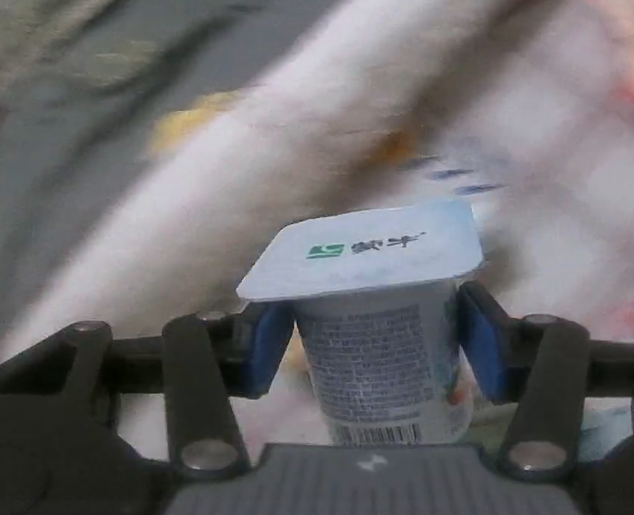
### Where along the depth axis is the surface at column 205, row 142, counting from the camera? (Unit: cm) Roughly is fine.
Approximately 32 cm.

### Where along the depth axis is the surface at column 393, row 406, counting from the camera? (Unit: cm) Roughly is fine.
Approximately 12 cm.

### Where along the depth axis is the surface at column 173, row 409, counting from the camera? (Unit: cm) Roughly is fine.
Approximately 7 cm.

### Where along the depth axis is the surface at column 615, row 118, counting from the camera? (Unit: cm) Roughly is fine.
Approximately 29 cm.

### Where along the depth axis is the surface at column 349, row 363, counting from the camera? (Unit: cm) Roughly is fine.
Approximately 12 cm.

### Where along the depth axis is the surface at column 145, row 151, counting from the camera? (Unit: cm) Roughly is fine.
Approximately 35 cm.

